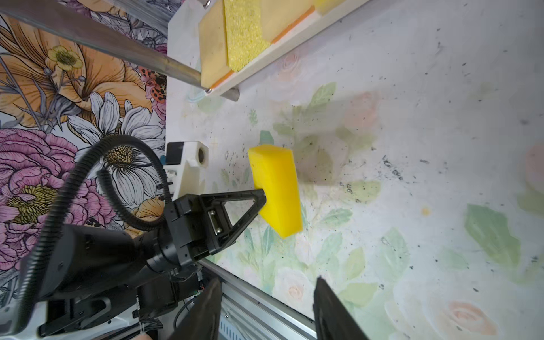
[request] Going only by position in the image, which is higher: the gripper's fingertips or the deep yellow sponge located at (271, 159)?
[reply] In the image, the deep yellow sponge located at (271, 159) appears higher than the gripper's fingertips.
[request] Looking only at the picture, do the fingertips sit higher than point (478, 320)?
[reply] Yes.
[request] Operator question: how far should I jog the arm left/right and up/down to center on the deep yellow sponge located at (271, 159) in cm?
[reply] Slide 0.2 centimeters right and 1.4 centimeters up.
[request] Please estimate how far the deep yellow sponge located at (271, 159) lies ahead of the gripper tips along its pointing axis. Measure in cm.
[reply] 12.4 centimeters in the pointing direction.
